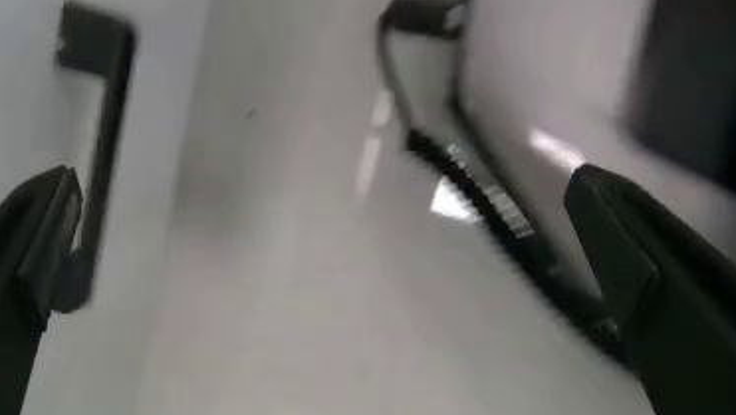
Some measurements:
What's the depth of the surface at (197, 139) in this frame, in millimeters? roughly 679 millimeters
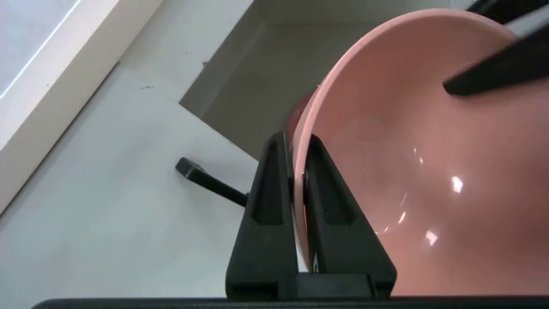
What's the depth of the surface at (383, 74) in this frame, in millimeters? roughly 146 millimeters
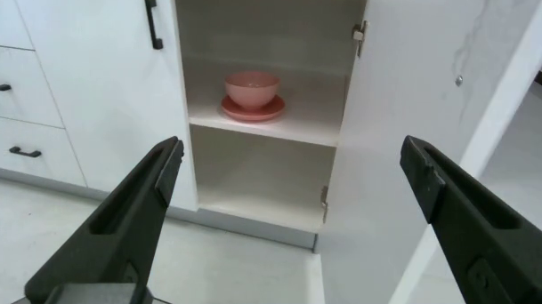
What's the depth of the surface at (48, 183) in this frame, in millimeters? roughly 1080 millimeters
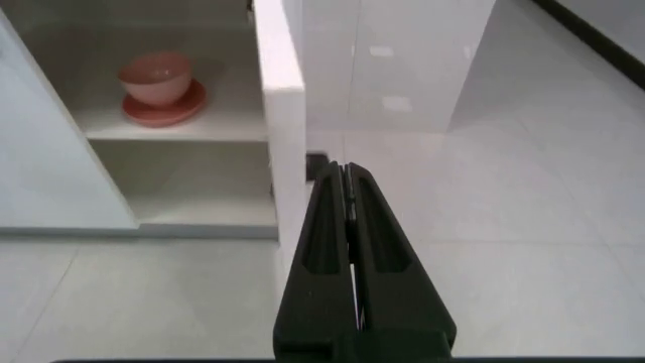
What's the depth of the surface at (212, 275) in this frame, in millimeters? roughly 897 millimeters
